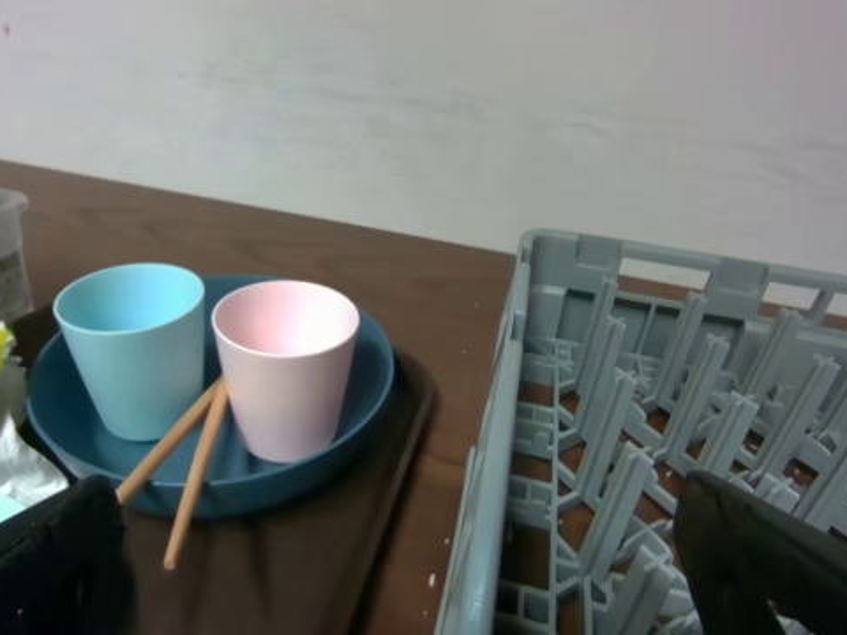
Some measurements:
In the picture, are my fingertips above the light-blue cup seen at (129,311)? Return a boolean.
False.
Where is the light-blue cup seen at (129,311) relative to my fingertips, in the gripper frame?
The gripper should go 0.150 meters left, 0.065 meters down and 0.230 meters forward.
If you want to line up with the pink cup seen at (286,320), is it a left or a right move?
Left, that's it.
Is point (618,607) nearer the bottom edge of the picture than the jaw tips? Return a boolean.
True.
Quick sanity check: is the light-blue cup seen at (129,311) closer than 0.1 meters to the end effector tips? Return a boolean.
false
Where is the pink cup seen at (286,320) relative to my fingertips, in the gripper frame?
The hand-frame displacement from the fingertips to the pink cup seen at (286,320) is 0.057 meters left, 0.067 meters down and 0.225 meters forward.
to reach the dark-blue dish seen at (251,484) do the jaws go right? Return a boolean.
false
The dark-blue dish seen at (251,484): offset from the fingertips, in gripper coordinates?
Using the gripper's own axes, the move from the fingertips to the dark-blue dish seen at (251,484) is 0.063 meters left, 0.111 meters down and 0.137 meters forward.
